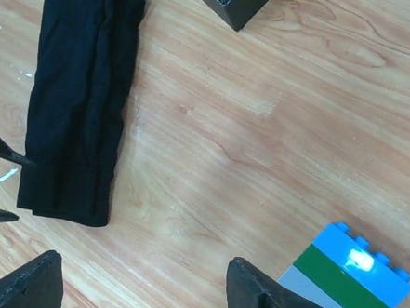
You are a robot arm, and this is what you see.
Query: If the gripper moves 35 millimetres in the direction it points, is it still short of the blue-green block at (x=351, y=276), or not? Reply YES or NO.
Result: YES
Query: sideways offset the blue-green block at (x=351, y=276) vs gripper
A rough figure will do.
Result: right by 131 millimetres
